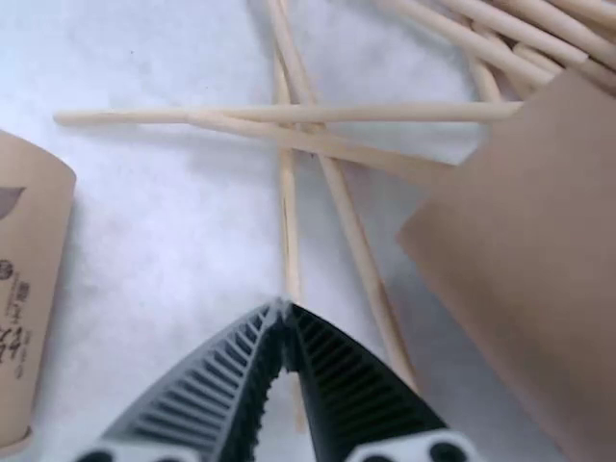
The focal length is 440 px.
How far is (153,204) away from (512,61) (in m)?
0.122

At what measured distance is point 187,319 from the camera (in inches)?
5.63

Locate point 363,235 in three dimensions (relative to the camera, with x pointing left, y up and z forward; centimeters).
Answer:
(-2.0, -0.3, 13.6)

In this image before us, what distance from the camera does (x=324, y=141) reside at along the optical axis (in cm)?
13.5

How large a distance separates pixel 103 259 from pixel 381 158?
0.319 ft

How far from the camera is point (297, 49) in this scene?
0.145 meters

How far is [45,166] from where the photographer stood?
0.124 metres

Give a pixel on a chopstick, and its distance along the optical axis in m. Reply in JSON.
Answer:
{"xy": [287, 213], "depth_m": 0.141}

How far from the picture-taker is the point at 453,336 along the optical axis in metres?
0.134

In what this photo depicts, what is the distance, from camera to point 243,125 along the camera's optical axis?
140mm

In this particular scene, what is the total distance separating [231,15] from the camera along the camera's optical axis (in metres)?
0.149

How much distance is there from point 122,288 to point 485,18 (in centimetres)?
14.4

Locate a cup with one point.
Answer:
(520, 261)

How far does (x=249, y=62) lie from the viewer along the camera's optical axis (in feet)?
0.481

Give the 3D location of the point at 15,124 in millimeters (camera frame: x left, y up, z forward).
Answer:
(100, 36, 155)

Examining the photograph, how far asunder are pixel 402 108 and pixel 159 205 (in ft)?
0.277
